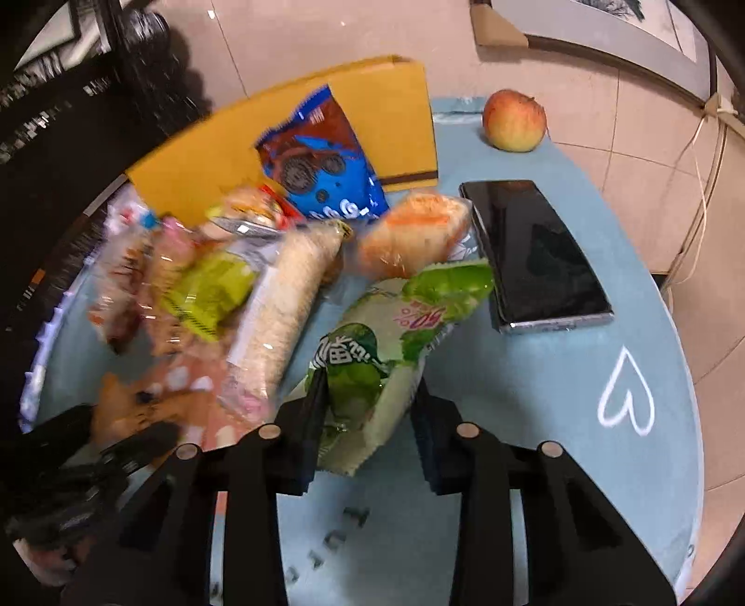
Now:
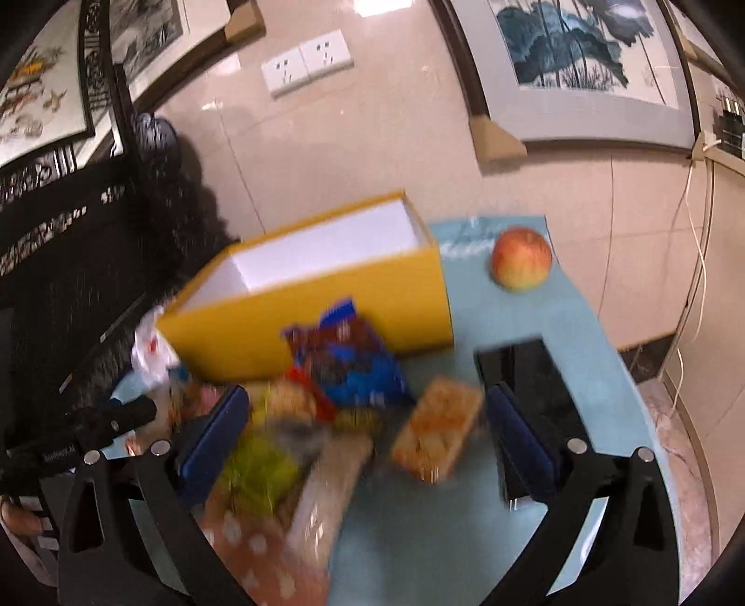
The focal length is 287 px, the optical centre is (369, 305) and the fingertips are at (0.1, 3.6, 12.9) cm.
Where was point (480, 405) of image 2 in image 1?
[465, 214]
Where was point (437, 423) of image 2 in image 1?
[417, 221]
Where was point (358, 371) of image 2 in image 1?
[329, 172]
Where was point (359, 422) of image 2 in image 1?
[327, 224]
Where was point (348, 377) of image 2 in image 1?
[319, 180]
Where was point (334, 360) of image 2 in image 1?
[303, 152]
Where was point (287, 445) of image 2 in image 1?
[241, 252]
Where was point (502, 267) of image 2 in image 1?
[493, 120]
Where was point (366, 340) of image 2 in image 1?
[340, 132]
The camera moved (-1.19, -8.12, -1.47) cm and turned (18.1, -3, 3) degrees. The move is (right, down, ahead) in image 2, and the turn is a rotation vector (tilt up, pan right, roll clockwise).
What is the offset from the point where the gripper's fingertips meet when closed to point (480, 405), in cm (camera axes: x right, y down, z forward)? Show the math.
Same point in image 1: (465, 214)
Lens distortion: too large to triangulate
Depth by eye ≈ 19.5 cm
Right of the camera ≈ 8.3 cm
Down from the camera ≈ 7.5 cm
From the fingertips = (right, down, depth) − fingertips = (8.3, 7.5, 19.5) − (0.1, 3.6, 12.9) = (8.2, 3.9, 6.6) cm
Between the fingers? no
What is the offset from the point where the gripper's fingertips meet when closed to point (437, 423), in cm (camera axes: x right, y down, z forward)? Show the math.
Same point in image 1: (417, 221)
Lens distortion: too large to triangulate
Depth by eye ≈ 19.0 cm
Right of the camera ≈ 4.9 cm
Down from the camera ≈ 8.5 cm
From the fingertips = (right, down, depth) − fingertips = (4.9, 8.5, 19.0) − (0.1, 3.6, 12.9) = (4.8, 4.9, 6.1) cm
Between the fingers? no
